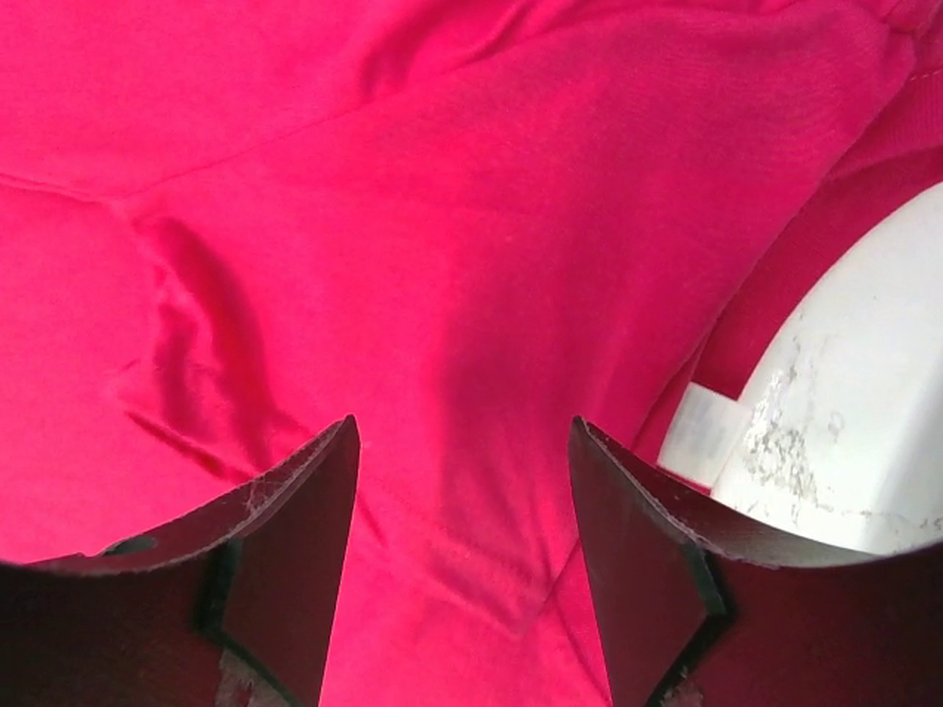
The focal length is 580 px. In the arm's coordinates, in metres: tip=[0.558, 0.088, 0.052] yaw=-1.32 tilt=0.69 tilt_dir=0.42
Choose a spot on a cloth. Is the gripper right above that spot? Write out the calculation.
Cloth: pixel (466, 227)
Going straight down, the gripper lands at: (473, 407)
Gap right in the picture ≈ -0.002 m
Gap up in the picture ≈ 0.053 m
Picture right, in the arm's axes = (cos(yaw), sin(yaw)) = (cos(-1.32), sin(-1.32)) = (0.248, -0.969)
Picture up, in the arm's axes = (-sin(yaw), cos(yaw)) = (0.969, 0.248)
Move = gap right × picture right + gap up × picture up = -0.002 × (0.248, -0.969) + 0.053 × (0.969, 0.248) = (0.051, 0.015) m
Target = tip + move = (0.558, 0.088) + (0.051, 0.015) = (0.609, 0.103) m
Distance to move = √(0.051² + 0.015²) = 0.053 m
Lined up (within 0.02 m)? 0.053 ≥ 0.02, so no
